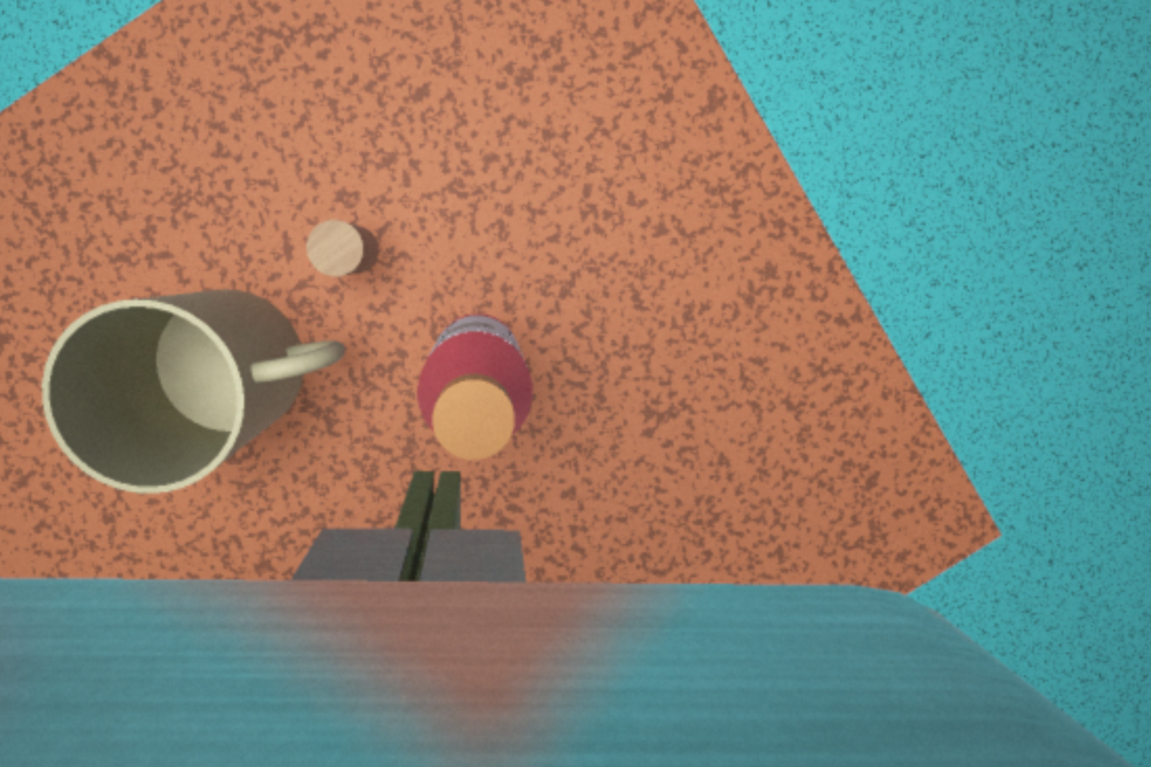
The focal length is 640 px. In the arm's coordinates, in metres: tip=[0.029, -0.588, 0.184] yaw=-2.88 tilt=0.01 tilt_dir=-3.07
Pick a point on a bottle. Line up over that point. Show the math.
Bottle: at (474, 399)
Spot straight below the gripper: (455, 414)
Error right in the picture: about 0.007 m
Error up in the picture: about 0.006 m
Picture right, in the arm's axes = (cos(yaw), sin(yaw)) = (cos(-2.88), sin(-2.88)) = (-0.966, -0.259)
Picture up, in the arm's axes = (-sin(yaw), cos(yaw)) = (0.259, -0.966)
Move = error right * picture right + error up * picture up = 0.007 * (-0.966, -0.259) + 0.006 * (0.259, -0.966) = (-0.005, -0.008) m
Target = tip + move = (0.029, -0.588) + (-0.005, -0.008) = (0.024, -0.596) m
Length of the move = sqrt((-0.005)^2 + (-0.008)^2) = 0.009 m
Already lined up (within 0.02 m)? 0.009 < 0.02, so yes
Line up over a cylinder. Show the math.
Cylinder: at (343, 249)
Spot straight below the gripper: (455, 414)
Error right in the picture: about -0.064 m
Error up in the picture: about 0.060 m
Picture right, in the arm's axes = (cos(yaw), sin(yaw)) = (cos(-2.88), sin(-2.88)) = (-0.966, -0.259)
Picture up, in the arm's axes = (-sin(yaw), cos(yaw)) = (0.259, -0.966)
Move = error right * picture right + error up * picture up = -0.064 * (-0.966, -0.259) + 0.060 * (0.259, -0.966) = (0.077, -0.041) m
Target = tip + move = (0.029, -0.588) + (0.077, -0.041) = (0.106, -0.629) m
Length of the move = sqrt(0.077^2 + (-0.041)^2) = 0.087 m
Already lined up (within 0.02 m)? 0.087 >= 0.02, so no
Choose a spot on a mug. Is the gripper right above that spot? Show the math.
Mug: at (174, 384)
Spot straight below the gripper: (455, 414)
Error right in the picture: about -0.175 m
Error up in the picture: about -0.022 m, after correcting for the viewing angle (in raw pixels, the point is above the landing spot)
Picture right, in the arm's axes = (cos(yaw), sin(yaw)) = (cos(-2.88), sin(-2.88)) = (-0.966, -0.259)
Picture up, in the arm's axes = (-sin(yaw), cos(yaw)) = (0.259, -0.966)
Move = error right * picture right + error up * picture up = -0.175 * (-0.966, -0.259) + (-0.022) * (0.259, -0.966) = (0.163, 0.067) m
Target = tip + move = (0.029, -0.588) + (0.163, 0.067) = (0.192, -0.521) m
Length of the move = sqrt(0.163^2 + 0.067^2) = 0.176 m
Lined up (within 0.02 m)? 0.176 >= 0.02, so no
